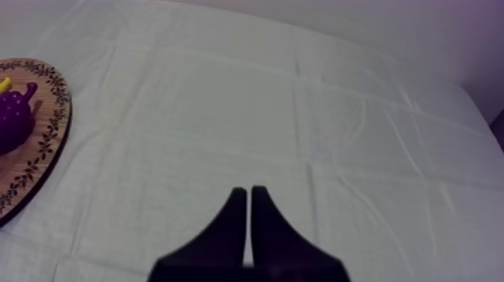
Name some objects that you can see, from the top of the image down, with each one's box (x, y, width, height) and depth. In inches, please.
1. round wooden tray: [0, 58, 71, 169]; 9.6 in
2. purple toy grapes: [0, 82, 38, 73]; 9.8 in

